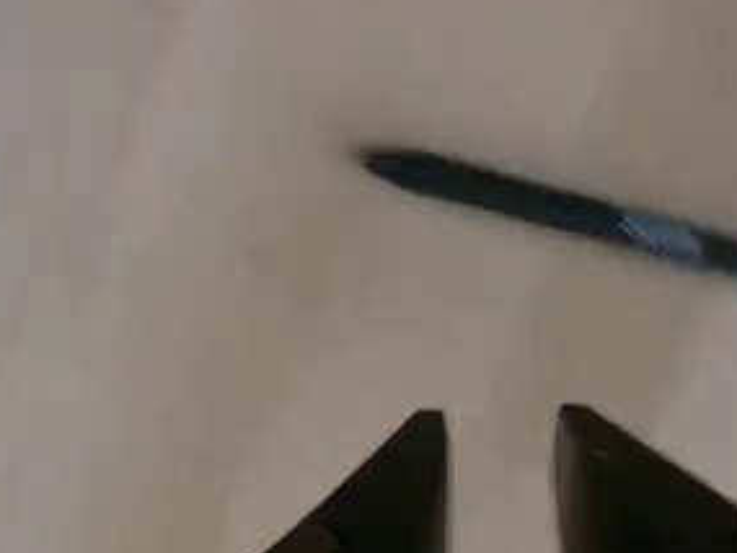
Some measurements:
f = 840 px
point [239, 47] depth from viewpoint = 7.4 inches
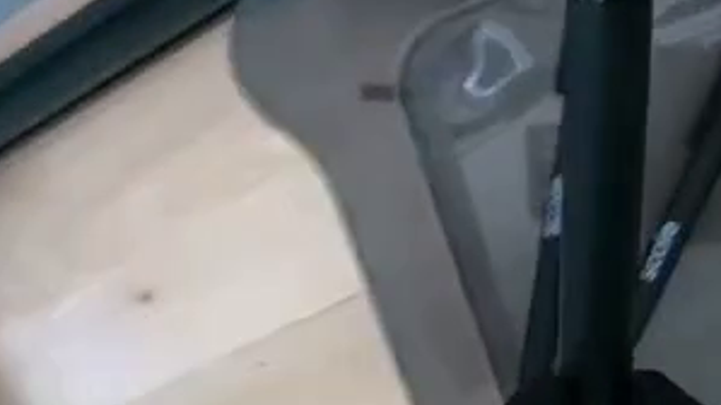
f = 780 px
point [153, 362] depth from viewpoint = 12.1 inches
